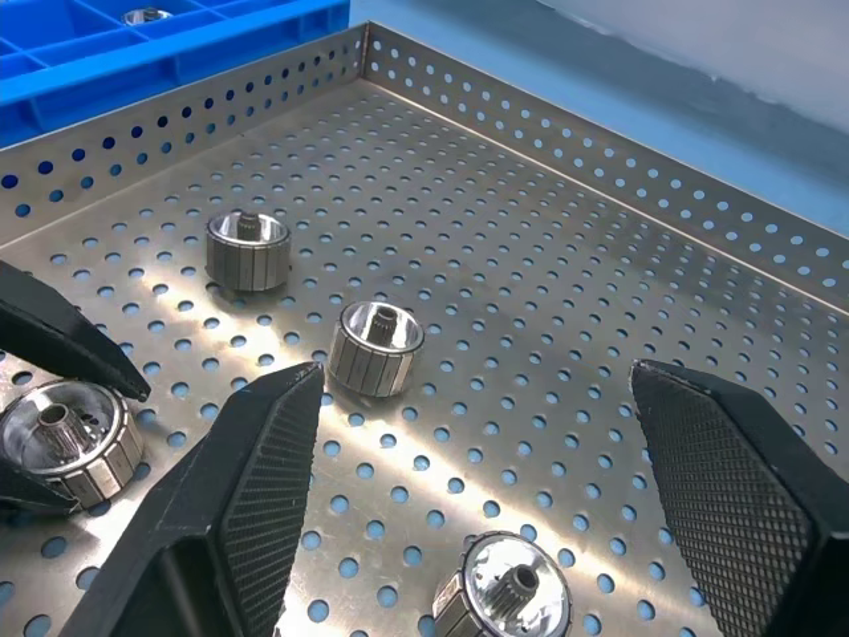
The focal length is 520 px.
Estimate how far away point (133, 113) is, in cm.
27.2
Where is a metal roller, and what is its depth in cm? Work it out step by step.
Pixel: (378, 339)
Opposite edges: (357, 392), (391, 304)
Apparent size = sqrt((391 - 357)^2 + (392 - 304)^2) = 94 px
Actual size ≈ 4.0 cm
Distance from the camera = focal length * actual size / apparent size = 520 * 4.0 / 94 = 22.1 cm
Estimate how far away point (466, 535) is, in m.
0.198
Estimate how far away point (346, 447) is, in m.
0.213
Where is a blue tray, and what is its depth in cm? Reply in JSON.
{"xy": [74, 65], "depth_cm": 25.1}
